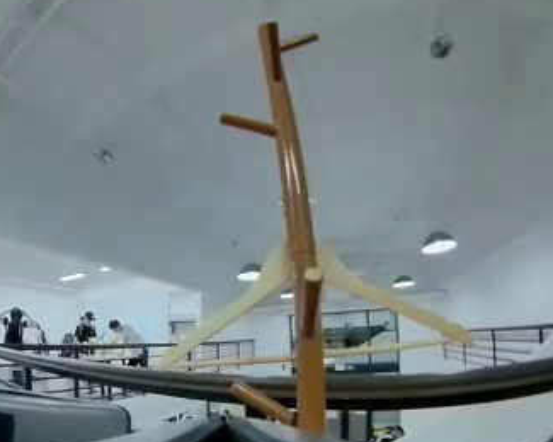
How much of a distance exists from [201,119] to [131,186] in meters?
1.460

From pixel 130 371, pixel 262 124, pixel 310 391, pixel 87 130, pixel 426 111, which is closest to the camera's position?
pixel 310 391

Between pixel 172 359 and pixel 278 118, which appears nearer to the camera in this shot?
pixel 172 359

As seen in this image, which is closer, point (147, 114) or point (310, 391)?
point (310, 391)

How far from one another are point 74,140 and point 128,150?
2.215ft

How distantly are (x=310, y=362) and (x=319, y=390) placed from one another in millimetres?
33

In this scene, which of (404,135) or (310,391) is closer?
(310,391)

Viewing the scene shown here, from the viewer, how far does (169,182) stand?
355.4 cm

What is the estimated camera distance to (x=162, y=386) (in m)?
0.561

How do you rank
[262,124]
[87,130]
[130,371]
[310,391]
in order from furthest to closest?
[87,130]
[130,371]
[262,124]
[310,391]

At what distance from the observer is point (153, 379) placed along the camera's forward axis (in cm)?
57.4

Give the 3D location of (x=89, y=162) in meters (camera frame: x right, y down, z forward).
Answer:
(-2.350, -0.891, 2.854)

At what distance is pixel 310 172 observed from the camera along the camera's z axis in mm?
3916

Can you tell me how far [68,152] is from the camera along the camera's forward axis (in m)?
2.618

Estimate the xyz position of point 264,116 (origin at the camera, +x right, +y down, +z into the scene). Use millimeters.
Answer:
(-115, -1221, 3031)

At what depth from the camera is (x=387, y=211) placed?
463.6 centimetres

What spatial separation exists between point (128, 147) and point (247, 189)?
178.9 cm

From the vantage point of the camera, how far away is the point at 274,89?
1.364 feet

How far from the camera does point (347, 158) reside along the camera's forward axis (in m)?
3.694

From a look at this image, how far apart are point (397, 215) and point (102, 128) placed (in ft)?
15.567

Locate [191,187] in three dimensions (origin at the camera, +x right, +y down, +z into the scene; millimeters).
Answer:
(-1237, -526, 3731)

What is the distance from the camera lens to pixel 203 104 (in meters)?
2.724

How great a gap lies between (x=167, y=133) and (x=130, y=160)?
2.150 feet
